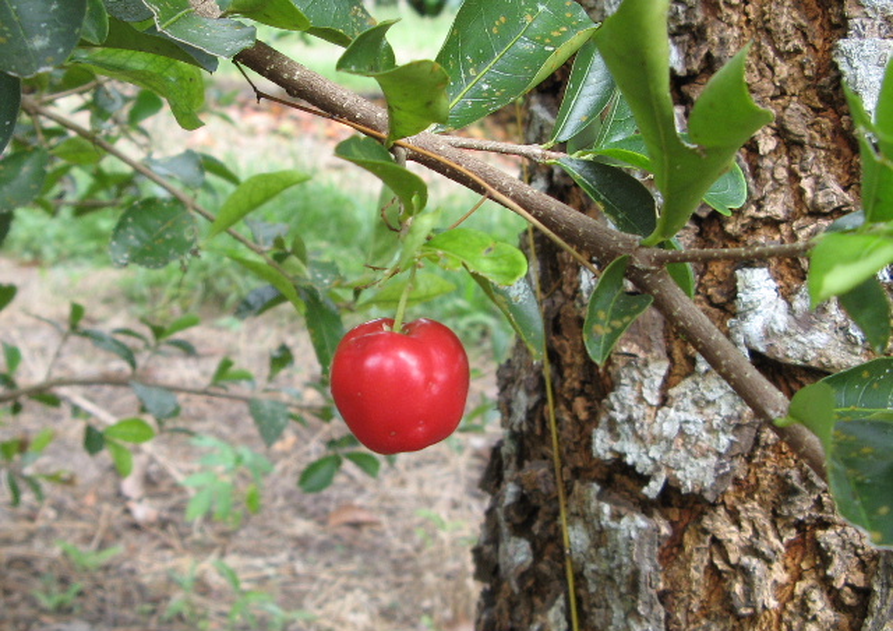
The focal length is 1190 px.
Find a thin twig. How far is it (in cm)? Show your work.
Pixel: (719, 254)
Opposite edges: (632, 258), (811, 247)
Apparent size = sqrt((811 - 632)^2 + (258 - 247)^2) = 179 px
True size ≈ 2.9 cm
Depth = focal length * true size / apparent size = 1190 * 2.9 / 179 = 19.3 cm
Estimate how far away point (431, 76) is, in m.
0.19
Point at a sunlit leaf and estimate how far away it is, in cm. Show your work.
Pixel: (611, 312)
Opposite edges: (596, 362), (627, 257)
Apparent size = sqrt((627 - 596)^2 + (362 - 257)^2) = 109 px
True size ≈ 1.9 cm
Depth = focal length * true size / apparent size = 1190 * 1.9 / 109 = 20.7 cm
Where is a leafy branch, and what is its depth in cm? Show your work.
Pixel: (558, 226)
Opposite edges: (261, 42), (822, 448)
Apparent size = sqrt((822 - 261)^2 + (448 - 42)^2) = 693 px
True size ≈ 12.5 cm
Depth = focal length * true size / apparent size = 1190 * 12.5 / 693 = 21.5 cm
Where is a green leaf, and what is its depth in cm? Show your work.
Pixel: (154, 78)
Opposite edges: (76, 50), (204, 101)
Apparent size = sqrt((204 - 76)^2 + (101 - 50)^2) = 138 px
True size ≈ 2.7 cm
Depth = focal length * true size / apparent size = 1190 * 2.7 / 138 = 23.3 cm
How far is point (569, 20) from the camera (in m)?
0.24
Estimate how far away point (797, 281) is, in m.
0.27
